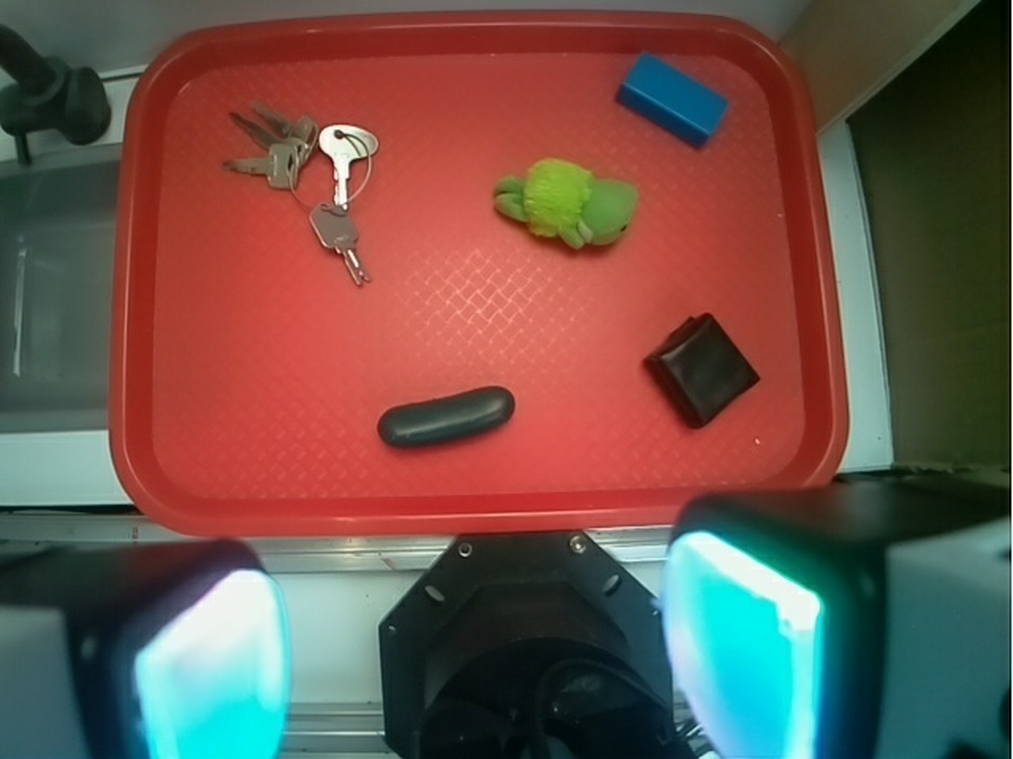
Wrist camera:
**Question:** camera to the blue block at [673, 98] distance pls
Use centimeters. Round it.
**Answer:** Roughly 28 centimeters from the viewpoint.

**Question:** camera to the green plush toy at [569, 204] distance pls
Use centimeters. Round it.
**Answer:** Roughly 26 centimeters from the viewpoint.

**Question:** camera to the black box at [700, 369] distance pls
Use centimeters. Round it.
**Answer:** Roughly 27 centimeters from the viewpoint.

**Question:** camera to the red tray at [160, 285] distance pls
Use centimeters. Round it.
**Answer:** Roughly 28 centimeters from the viewpoint.

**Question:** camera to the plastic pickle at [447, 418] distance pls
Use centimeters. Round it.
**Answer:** Roughly 26 centimeters from the viewpoint.

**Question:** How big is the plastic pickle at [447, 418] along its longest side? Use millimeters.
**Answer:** About 70 millimeters, I think.

